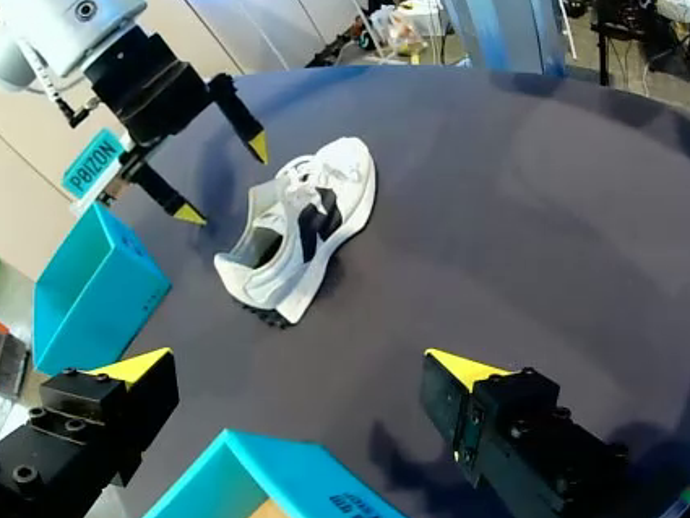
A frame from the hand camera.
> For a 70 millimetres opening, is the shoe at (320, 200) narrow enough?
no
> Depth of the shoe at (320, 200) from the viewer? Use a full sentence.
In camera coordinates, the shoe at (320, 200) has a depth of 421 millimetres.
